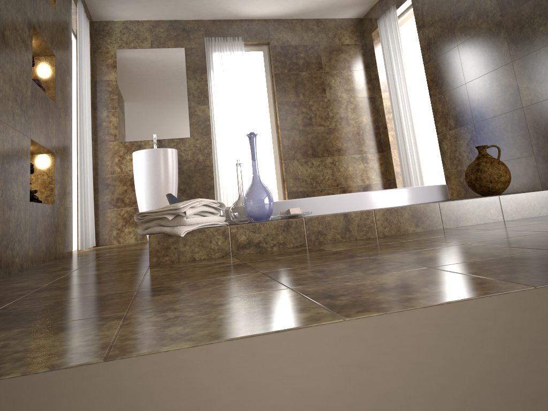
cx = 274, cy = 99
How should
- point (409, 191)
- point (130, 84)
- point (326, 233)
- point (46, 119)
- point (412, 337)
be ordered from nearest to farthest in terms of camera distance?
1. point (412, 337)
2. point (326, 233)
3. point (409, 191)
4. point (46, 119)
5. point (130, 84)

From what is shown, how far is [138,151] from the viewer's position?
4.69m

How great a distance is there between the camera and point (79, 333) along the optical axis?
2.56 feet

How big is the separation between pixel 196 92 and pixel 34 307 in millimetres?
4314

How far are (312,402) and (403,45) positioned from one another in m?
5.63

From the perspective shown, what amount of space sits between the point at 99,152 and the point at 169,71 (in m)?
1.18

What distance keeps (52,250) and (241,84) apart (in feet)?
9.61

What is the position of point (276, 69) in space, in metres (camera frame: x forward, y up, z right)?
(5.65, 0.36, 0.03)

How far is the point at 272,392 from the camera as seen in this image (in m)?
0.44

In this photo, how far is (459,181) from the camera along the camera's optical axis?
422 centimetres

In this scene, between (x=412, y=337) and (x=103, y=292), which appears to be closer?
(x=412, y=337)

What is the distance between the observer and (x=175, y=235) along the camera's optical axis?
6.17 feet

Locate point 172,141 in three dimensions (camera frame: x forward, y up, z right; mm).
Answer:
(5172, -474, -1134)

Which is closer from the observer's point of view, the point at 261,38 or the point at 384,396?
the point at 384,396

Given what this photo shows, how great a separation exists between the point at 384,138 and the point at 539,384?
5362 millimetres

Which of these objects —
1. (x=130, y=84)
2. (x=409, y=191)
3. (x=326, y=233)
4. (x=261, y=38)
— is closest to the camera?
(x=326, y=233)

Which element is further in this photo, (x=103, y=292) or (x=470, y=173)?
(x=470, y=173)

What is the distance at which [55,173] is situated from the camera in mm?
3200

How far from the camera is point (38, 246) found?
2.71m

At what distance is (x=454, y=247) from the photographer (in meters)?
1.41

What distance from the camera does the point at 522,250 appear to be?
118cm

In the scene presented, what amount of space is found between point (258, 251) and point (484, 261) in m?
1.09

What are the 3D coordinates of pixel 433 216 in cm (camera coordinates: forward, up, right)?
(218, -55, 75)
